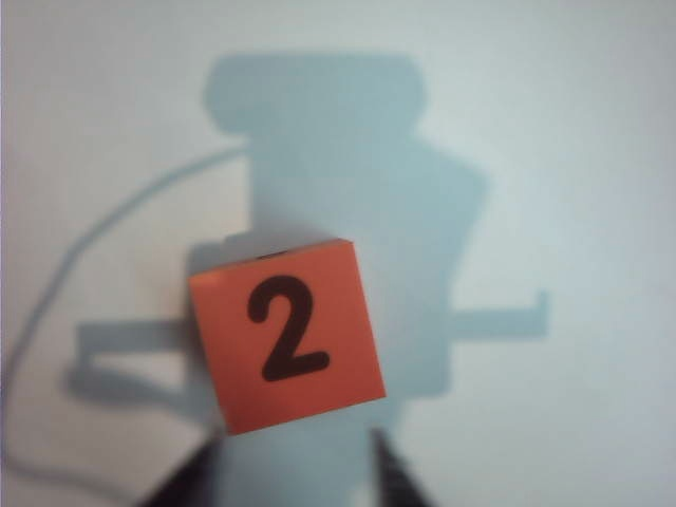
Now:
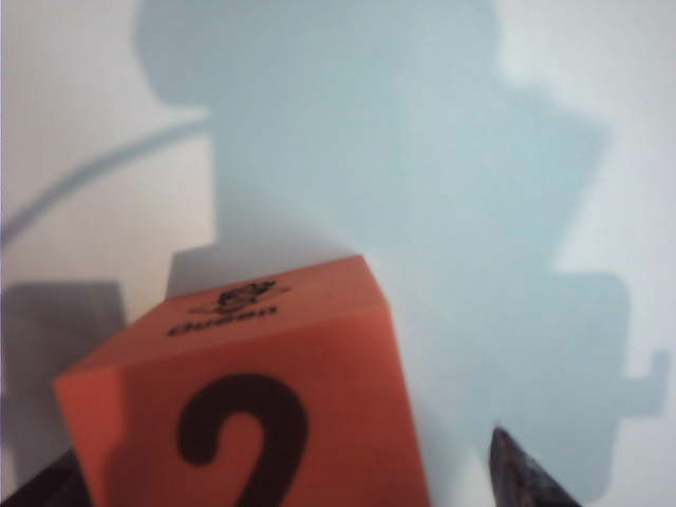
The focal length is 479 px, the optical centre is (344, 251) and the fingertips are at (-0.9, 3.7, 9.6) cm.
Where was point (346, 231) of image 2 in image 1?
[332, 224]
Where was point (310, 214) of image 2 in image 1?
[309, 213]
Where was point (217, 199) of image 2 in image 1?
[252, 201]
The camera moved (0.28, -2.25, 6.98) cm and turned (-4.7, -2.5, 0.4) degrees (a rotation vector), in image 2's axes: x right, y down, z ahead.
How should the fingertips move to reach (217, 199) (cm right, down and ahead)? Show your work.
In image 1: (252, 201)
Lens distortion: small
Without the rotation = (252, 201) rotated by (4.7, 2.5, -0.4) degrees = (272, 162)
Disparity in x = 272 - 217 = 55 px
Pixels from centre = 272 - 344 = -72 px
Depth = (focal length × move right - pixels from centre × move ahead) / disparity = (479 × 0.28 - (-72) × 6.98) / 55 = (134.12 - (-502.56)) / 55 = 636.68 / 55 = 11.6 cm
Right of the camera = (x - centre x) × depth / focal length = (217 - 344) × 11.6 / 479 = -3.1 cm
Down from the camera = (y - centre y) × depth / focal length = (199 - 251) × 11.6 / 479 = -1.3 cm
Offset = (right, down, depth) - fingertips = (-3.1, -1.3, 11.6) - (-0.9, 3.7, 9.6) = (-2.2, -5.0, 2.0) cm
Would closing now pinch that exact spot? no
